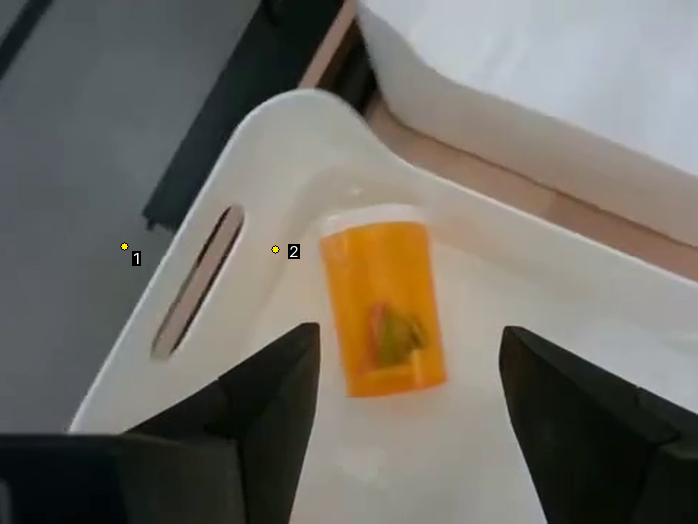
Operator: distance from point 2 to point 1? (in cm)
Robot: Best guess: 109.4 cm.
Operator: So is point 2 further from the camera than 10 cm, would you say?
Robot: yes
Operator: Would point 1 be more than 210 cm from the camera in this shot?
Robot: no
